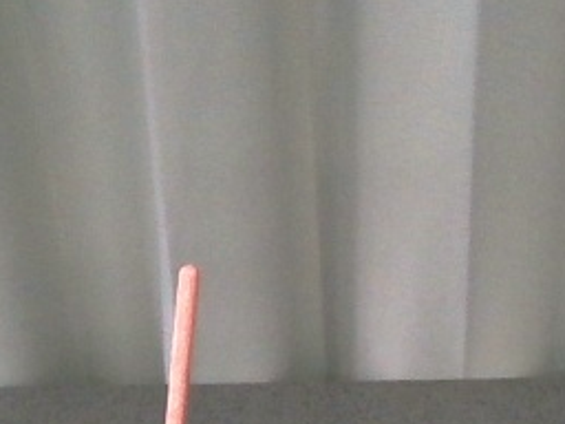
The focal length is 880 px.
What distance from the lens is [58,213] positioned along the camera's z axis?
0.643 metres

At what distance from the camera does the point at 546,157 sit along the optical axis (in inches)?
22.88

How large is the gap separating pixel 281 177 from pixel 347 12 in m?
0.115

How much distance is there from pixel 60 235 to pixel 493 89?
1.052 ft

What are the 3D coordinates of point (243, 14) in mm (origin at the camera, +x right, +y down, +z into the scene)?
(-22, -116, 546)

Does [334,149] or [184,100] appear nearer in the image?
[184,100]

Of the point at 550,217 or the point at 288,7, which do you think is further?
the point at 550,217

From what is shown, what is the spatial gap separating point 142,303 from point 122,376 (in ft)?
0.239

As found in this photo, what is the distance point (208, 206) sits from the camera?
597 mm

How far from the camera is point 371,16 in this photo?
1.823ft

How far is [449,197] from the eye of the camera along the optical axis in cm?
58.5

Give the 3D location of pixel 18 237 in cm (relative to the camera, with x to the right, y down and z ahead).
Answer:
(-18.5, 1.9, 63.0)

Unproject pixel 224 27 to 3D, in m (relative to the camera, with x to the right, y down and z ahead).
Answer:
(-0.034, -0.109, 0.548)

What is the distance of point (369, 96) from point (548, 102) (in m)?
0.114

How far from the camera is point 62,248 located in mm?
653

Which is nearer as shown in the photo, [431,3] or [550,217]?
[431,3]

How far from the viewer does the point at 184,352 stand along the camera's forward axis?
34.6 cm

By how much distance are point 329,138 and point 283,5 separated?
93 millimetres

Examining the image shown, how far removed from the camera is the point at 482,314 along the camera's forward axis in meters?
0.624

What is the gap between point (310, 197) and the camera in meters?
0.618

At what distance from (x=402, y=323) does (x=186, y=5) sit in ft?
0.870
